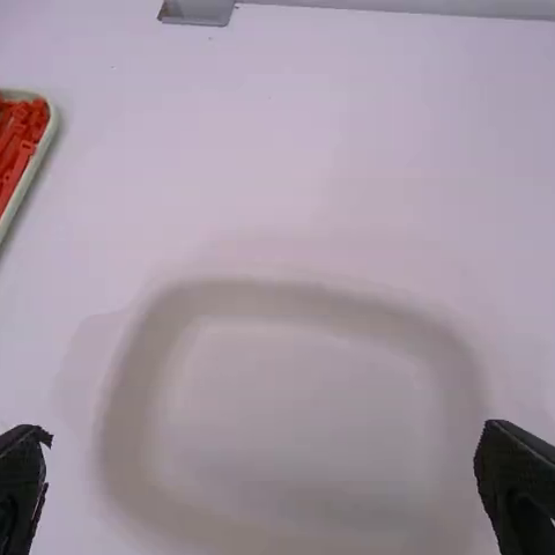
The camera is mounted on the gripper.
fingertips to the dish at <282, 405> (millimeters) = 162
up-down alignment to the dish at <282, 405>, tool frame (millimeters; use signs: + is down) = 99
